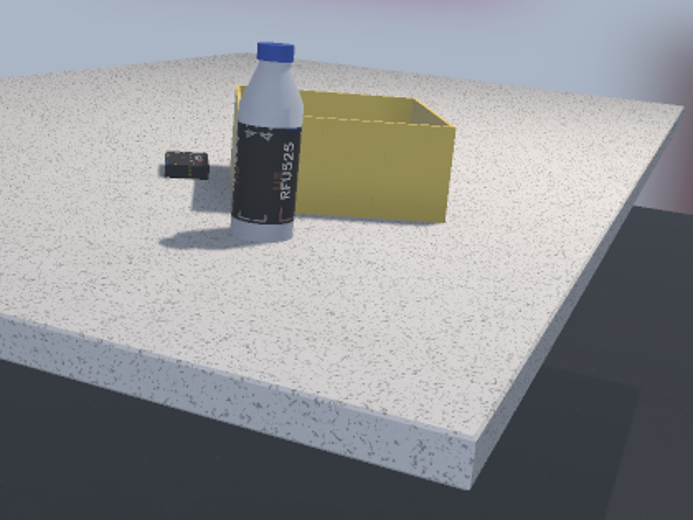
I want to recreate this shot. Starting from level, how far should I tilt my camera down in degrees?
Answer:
16 deg
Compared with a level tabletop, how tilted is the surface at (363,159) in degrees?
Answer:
90 deg
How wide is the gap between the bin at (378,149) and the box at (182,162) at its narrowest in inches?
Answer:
1 in
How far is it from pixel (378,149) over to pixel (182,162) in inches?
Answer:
9 in
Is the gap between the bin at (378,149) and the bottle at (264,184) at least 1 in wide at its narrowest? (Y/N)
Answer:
Y
